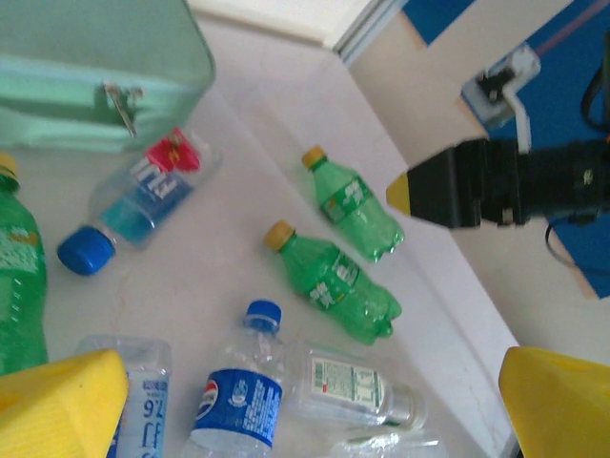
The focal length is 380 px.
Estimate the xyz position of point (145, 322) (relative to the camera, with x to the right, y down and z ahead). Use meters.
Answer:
(-0.124, 0.073, 0.290)

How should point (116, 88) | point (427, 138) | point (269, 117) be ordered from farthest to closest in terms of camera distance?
point (427, 138) > point (269, 117) > point (116, 88)

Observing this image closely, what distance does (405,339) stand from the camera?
46.1 centimetres

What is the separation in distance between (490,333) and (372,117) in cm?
42.5

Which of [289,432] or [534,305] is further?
[534,305]

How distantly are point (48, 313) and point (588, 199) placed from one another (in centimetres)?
38.1

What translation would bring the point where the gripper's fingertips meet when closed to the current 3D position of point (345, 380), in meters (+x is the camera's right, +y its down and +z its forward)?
(0.031, 0.088, 0.209)

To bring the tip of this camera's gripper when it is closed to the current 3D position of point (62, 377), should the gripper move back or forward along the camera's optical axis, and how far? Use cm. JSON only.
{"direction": "back", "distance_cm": 1.8}

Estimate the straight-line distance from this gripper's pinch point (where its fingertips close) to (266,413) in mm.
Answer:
186

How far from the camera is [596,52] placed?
0.547m

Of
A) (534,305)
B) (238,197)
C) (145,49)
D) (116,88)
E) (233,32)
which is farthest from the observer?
(534,305)

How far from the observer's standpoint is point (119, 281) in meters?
0.293

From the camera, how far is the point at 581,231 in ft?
1.948

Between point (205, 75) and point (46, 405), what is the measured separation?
0.315 meters

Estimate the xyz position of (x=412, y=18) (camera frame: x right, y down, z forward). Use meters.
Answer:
(0.204, -0.401, 0.710)

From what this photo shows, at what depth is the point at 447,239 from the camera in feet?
2.137

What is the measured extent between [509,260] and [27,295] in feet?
2.294

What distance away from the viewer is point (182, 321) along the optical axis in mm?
307

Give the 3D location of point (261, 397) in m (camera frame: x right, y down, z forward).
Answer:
(-0.030, 0.116, 0.256)

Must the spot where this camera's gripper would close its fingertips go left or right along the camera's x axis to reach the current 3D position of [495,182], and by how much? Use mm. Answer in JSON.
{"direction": "right", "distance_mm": 133}

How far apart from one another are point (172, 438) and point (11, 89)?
0.260 meters

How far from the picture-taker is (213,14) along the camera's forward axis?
1.860 ft

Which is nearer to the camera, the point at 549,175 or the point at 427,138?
the point at 549,175

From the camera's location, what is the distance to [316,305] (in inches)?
15.01

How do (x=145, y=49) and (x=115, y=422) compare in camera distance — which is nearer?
(x=115, y=422)

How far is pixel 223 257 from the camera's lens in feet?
1.187

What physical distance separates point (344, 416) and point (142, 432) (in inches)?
6.19
